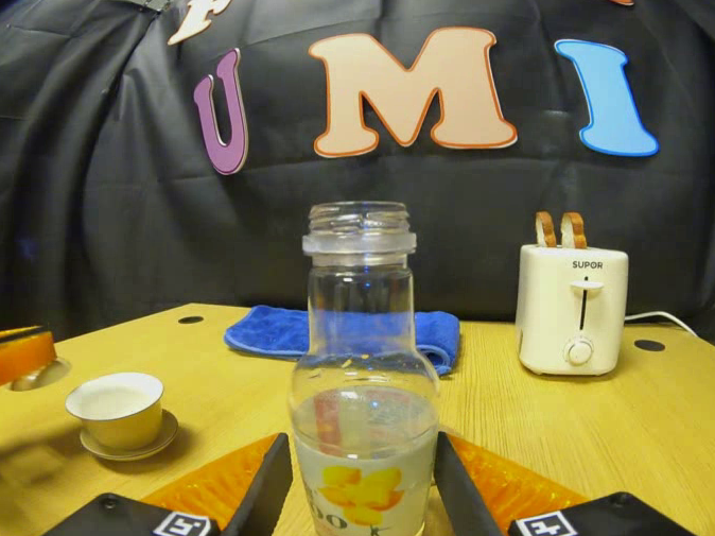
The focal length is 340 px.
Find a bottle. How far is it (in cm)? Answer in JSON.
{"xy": [363, 383], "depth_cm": 10.7}
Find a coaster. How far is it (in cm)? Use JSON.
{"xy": [170, 426], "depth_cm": 22.6}
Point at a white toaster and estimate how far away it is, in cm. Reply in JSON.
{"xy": [575, 280], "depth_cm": 30.6}
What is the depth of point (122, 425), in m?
0.180
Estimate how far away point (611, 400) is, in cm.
26.6
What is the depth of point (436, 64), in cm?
45.2
